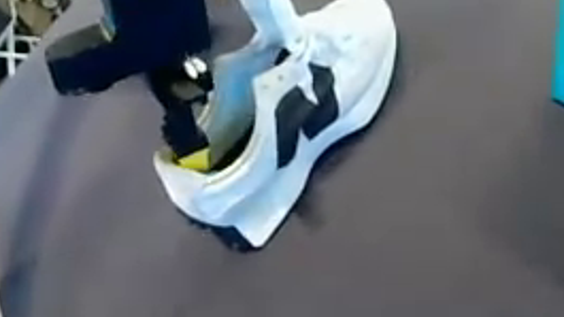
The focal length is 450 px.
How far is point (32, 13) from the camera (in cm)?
293.0
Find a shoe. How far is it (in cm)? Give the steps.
Pixel: (309, 81)
Endpoints: (224, 232), (320, 9)
Span in the image = √((320 - 224)² + (232 - 9)²) = 243 px
Physical span ≈ 21.9 cm
Distance = focal length · physical span / span in the image = 450 · 21.9 / 243 = 40.6 cm
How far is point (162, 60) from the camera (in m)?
0.27
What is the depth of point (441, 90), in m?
0.43
